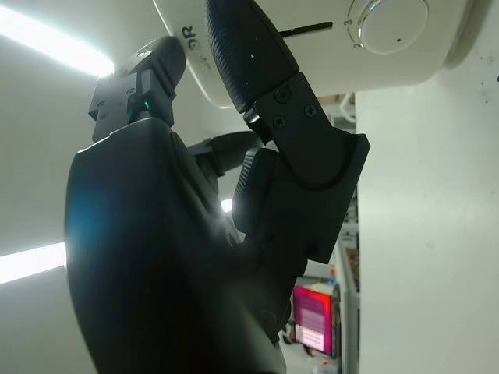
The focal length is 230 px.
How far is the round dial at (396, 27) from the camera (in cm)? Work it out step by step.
True span ≈ 2.9 cm
Edge pixels: (359, 27), (425, 27)
Apparent span = 425 − 359 = 66 px
Depth = focal length × true span ÷ apparent span = 230 × 2.9 ÷ 66 = 10.1 cm
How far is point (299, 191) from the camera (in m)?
0.075
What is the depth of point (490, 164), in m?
0.111
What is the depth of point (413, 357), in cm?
21.9
